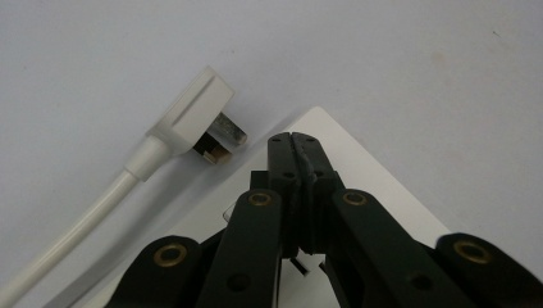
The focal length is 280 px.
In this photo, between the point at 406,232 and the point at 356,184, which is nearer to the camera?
the point at 406,232

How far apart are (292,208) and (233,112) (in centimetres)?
7.9

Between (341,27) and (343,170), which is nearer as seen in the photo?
(343,170)

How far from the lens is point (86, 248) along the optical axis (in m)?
0.121

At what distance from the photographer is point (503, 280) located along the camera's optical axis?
0.051 m

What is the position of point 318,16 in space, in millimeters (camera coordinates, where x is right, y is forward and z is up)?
(28, 167, 83)

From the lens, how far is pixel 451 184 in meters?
0.145

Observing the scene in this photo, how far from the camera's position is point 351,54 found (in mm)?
161

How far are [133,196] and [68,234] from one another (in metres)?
0.032

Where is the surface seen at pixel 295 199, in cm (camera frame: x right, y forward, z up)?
(0.7, 8.0, -1.3)

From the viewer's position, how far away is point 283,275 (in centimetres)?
10.1

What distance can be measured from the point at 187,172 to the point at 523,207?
6.85 inches

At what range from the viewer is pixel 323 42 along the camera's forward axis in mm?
162

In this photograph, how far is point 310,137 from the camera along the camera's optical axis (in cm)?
10.6

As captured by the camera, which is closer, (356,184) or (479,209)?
(356,184)

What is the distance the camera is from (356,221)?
65mm

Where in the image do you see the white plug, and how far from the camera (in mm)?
[195,116], 108 mm
